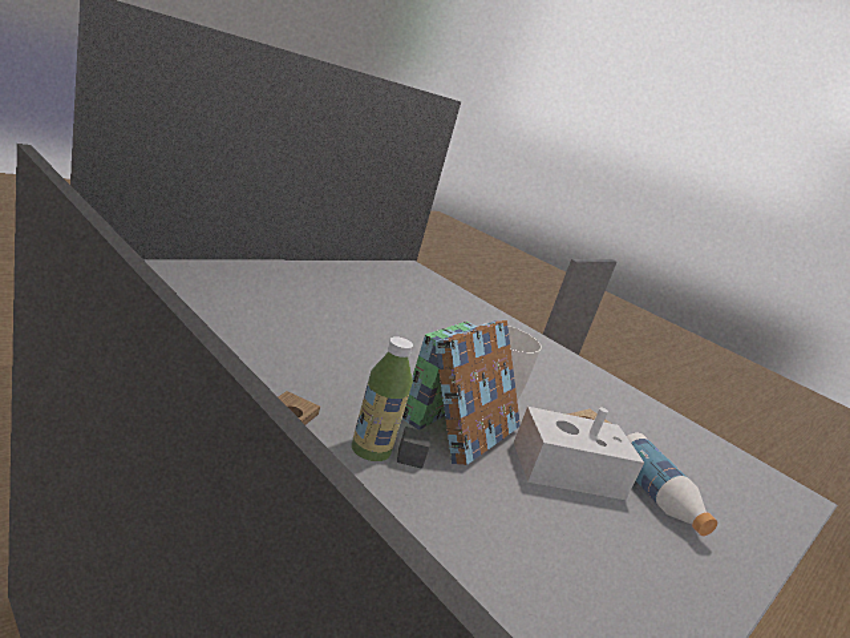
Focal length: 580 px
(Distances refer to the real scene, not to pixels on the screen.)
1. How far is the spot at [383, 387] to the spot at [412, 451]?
roughly 10.6cm
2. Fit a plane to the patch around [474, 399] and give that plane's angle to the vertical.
roughly 28°
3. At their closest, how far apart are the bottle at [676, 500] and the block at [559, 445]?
roughly 1.1cm
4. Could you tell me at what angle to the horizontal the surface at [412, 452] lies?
roughly 90°
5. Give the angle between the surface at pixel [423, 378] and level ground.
roughly 90°
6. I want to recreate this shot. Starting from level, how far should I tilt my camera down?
roughly 21°
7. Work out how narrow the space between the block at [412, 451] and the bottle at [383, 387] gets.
roughly 0.9cm
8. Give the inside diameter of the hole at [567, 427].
roughly 3.6cm
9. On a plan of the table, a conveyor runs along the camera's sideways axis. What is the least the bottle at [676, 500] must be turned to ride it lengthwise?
roughly 72°
